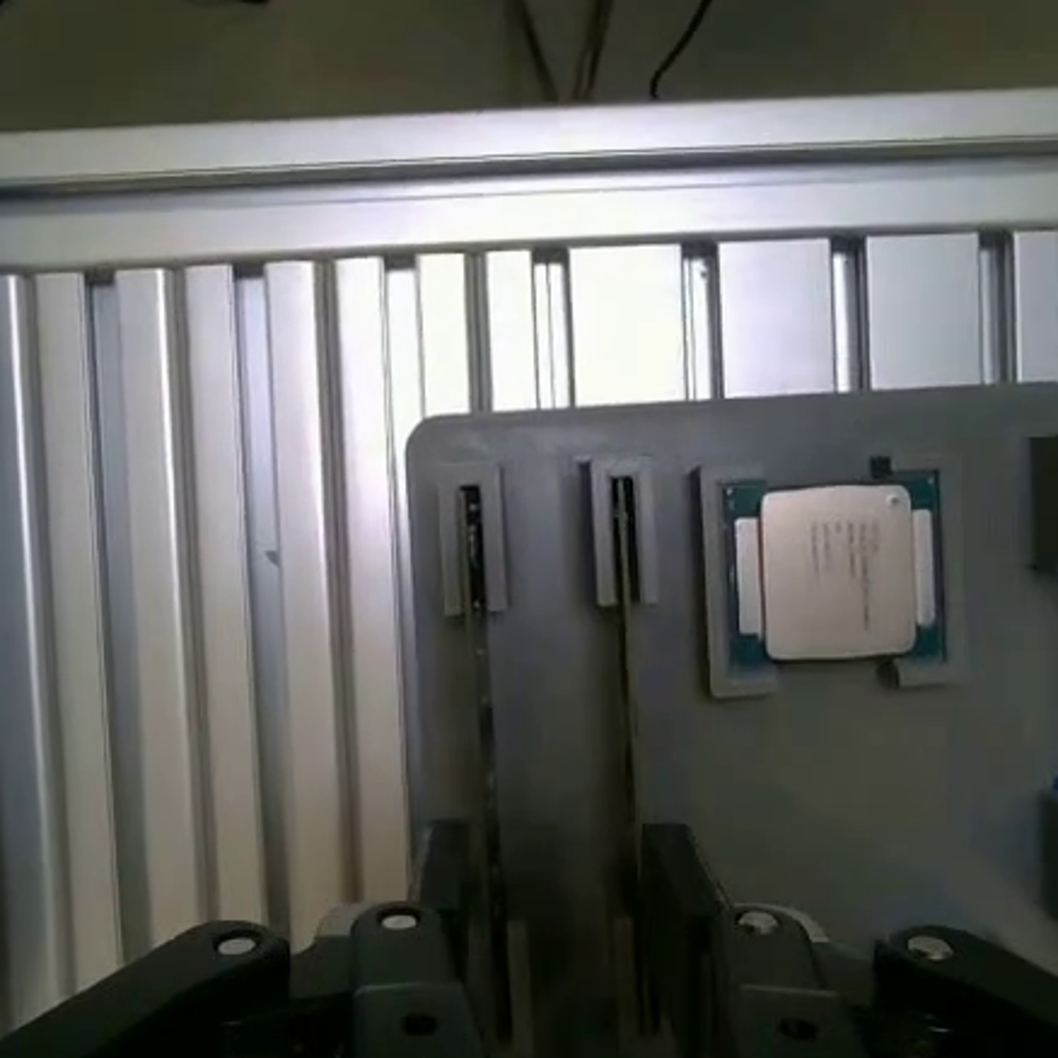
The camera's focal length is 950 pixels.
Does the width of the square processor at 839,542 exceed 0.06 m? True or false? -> False
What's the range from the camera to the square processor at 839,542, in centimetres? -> Around 23.1 cm
